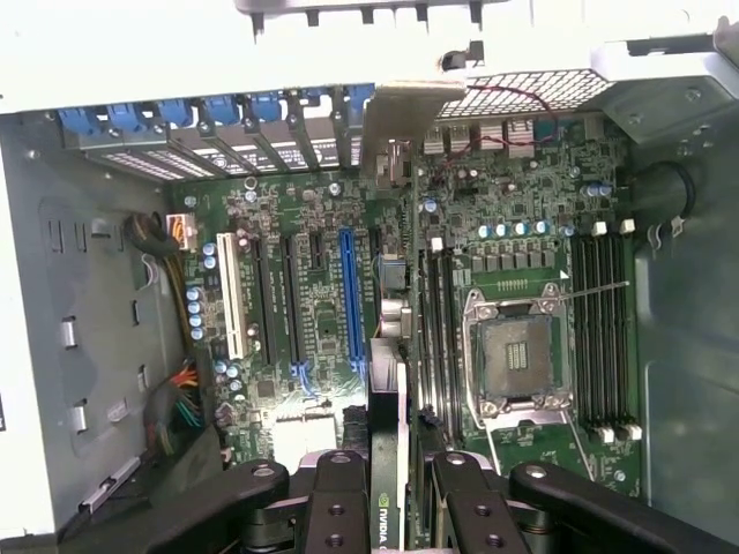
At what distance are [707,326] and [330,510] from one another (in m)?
0.274

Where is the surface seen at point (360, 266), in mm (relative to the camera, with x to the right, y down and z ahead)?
(-5, -11, 320)

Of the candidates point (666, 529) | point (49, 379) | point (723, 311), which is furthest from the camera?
point (723, 311)

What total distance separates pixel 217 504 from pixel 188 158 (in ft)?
0.681

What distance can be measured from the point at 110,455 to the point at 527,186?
301mm

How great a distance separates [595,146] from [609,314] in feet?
0.398

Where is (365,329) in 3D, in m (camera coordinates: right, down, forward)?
(-0.002, 0.033, 0.322)

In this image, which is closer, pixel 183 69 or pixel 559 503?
pixel 559 503

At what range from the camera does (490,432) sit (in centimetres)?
32.9

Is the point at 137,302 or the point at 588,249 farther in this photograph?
the point at 588,249

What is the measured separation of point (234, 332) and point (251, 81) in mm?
187

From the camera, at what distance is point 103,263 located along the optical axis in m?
0.232

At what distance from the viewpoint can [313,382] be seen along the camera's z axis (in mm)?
325

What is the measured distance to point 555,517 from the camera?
0.092 m

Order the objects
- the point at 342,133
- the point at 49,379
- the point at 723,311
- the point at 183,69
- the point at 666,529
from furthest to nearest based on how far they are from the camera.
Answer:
the point at 723,311 → the point at 342,133 → the point at 49,379 → the point at 183,69 → the point at 666,529

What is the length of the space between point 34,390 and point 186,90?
130mm

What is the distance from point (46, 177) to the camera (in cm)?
19.2

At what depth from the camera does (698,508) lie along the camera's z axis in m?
0.286

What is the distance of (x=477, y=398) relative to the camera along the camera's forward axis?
32.9 centimetres

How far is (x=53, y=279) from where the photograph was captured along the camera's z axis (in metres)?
0.192

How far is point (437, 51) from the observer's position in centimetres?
16.7

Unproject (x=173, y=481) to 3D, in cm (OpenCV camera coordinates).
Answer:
(-10.2, 10.4, 23.6)

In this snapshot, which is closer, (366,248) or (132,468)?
(132,468)
